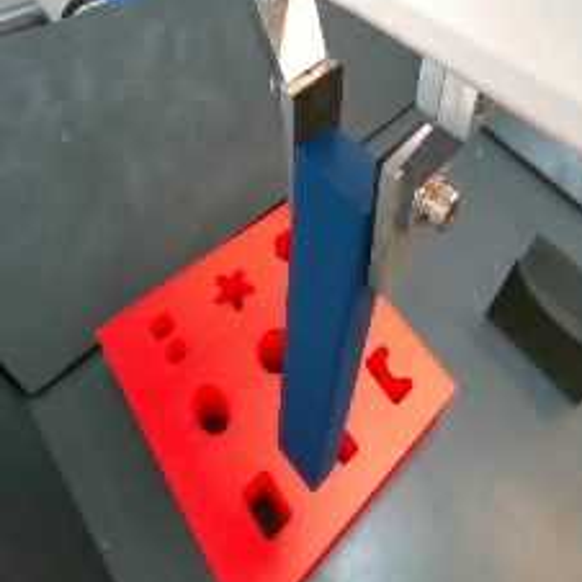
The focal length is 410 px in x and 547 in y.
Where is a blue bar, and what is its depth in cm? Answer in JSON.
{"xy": [330, 297], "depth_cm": 15.1}
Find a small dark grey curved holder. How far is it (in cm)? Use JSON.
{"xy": [552, 330], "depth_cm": 41.3}
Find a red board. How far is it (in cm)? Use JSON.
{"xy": [197, 361], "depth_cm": 34.9}
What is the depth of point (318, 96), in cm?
13.4
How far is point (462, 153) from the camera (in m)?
0.603
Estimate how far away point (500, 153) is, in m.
0.613
